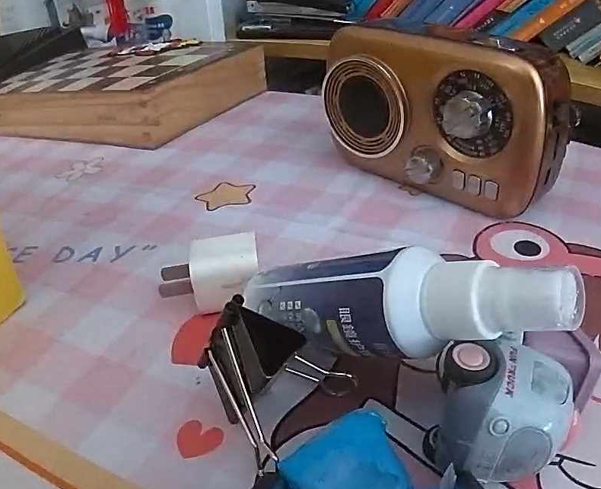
Judge whether the black binder clip seen at (255, 350) lies more than 10 centimetres away from the camera. Answer yes or no.
Answer: yes
For this photo, is the spray bottle seen at (408, 305) or the spot at (216, 252) closer to the camera?
Answer: the spray bottle seen at (408, 305)
Given 70 centimetres, is the wooden chessboard box seen at (119, 84) nearer the camera than that? Answer yes or no.
Answer: yes
Estimate the distance that separates the black binder clip seen at (255, 350) and the wooden chessboard box seen at (119, 84).
Answer: 32.1 centimetres
How far into the scene is the white charger plug seen at (218, 268), counting from the camera?
Answer: 22.5 centimetres
